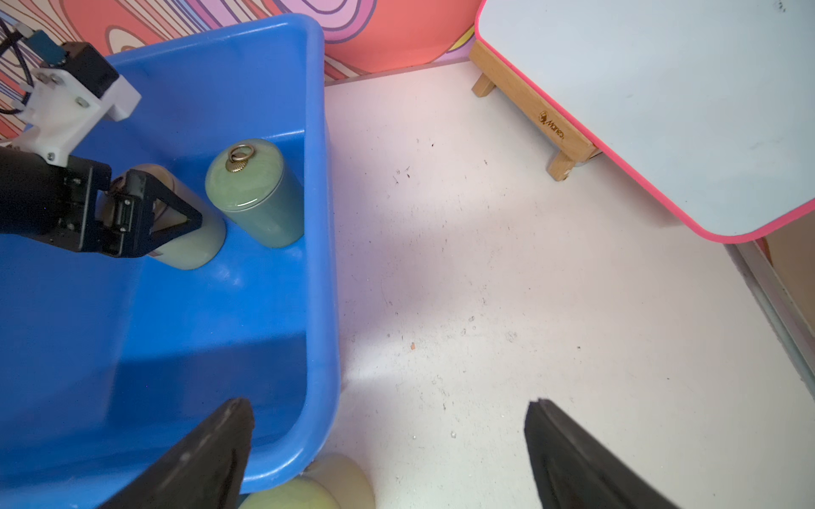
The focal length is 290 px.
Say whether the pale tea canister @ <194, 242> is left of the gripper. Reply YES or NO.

YES

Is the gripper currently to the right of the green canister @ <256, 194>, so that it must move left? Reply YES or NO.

YES

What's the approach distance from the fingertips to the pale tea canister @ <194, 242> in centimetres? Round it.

~23 centimeters

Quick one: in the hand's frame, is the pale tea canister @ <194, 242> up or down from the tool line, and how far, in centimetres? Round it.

down: 5 centimeters

